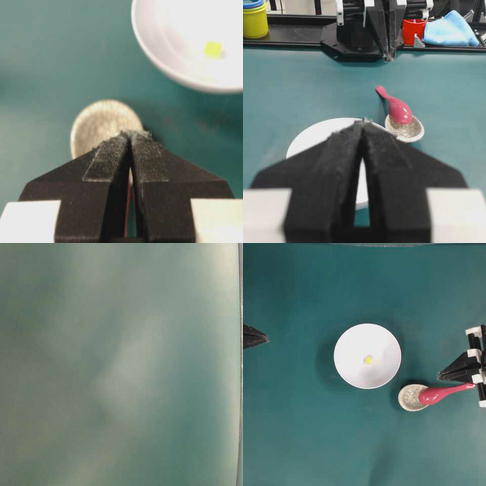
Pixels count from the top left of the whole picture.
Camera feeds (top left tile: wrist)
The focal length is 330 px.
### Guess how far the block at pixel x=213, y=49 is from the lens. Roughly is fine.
Around 13 inches

